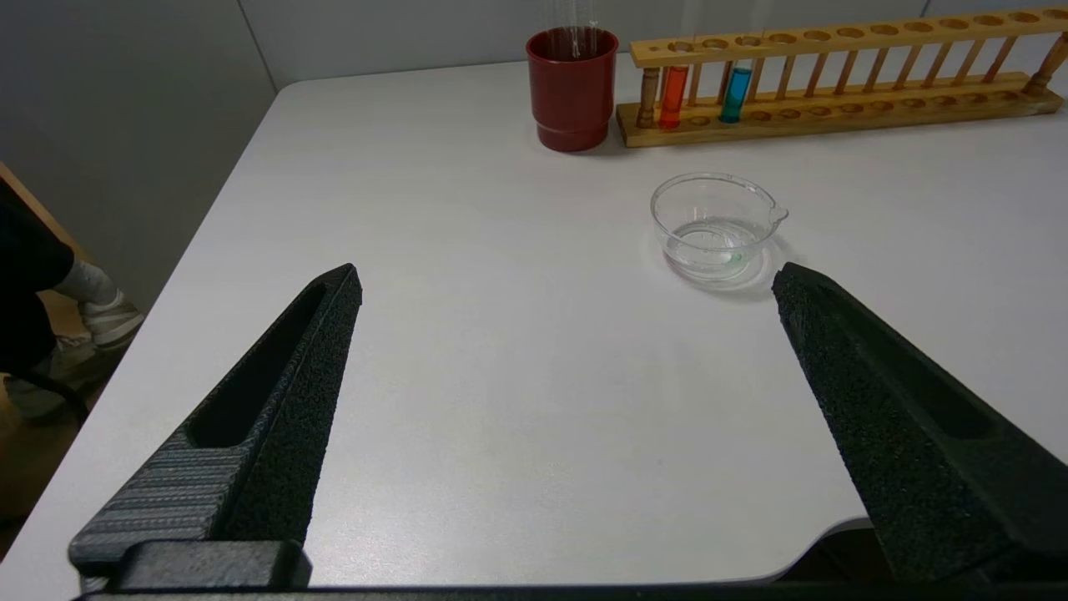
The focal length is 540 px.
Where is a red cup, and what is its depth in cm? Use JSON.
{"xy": [572, 82], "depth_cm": 45.9}
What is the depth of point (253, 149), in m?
0.55
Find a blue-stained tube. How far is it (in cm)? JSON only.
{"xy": [739, 78], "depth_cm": 47.3}
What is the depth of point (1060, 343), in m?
0.33
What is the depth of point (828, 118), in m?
0.49
